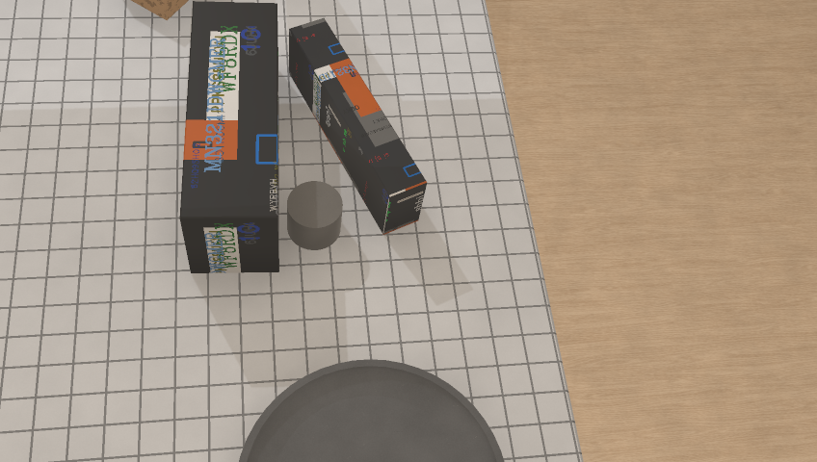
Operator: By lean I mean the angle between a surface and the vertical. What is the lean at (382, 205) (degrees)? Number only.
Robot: 0
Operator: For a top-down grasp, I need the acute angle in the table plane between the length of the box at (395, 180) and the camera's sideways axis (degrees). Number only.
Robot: 62
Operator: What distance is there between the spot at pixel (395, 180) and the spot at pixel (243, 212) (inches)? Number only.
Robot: 4.2
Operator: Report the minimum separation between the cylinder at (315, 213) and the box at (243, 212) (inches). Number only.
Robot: 0.2
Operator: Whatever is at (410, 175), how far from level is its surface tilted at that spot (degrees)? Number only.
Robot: 0
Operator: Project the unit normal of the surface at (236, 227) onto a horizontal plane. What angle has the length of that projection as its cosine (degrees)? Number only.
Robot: 0
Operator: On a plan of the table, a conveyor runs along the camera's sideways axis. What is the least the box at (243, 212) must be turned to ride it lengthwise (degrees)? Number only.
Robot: 86
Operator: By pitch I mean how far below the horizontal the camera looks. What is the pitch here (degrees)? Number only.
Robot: 59
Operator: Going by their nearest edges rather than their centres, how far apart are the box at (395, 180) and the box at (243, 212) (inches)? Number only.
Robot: 0.3
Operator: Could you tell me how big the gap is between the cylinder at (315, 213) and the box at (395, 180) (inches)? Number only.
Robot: 0.9
